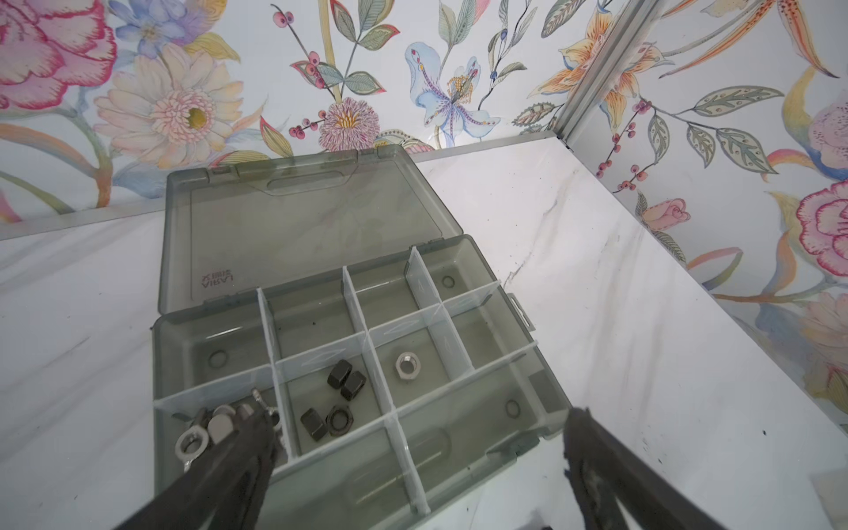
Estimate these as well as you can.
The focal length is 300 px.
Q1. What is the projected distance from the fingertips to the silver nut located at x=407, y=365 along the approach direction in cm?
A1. 15.5

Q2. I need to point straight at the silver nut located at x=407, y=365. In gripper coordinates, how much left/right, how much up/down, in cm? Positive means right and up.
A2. [-0.9, -13.2]

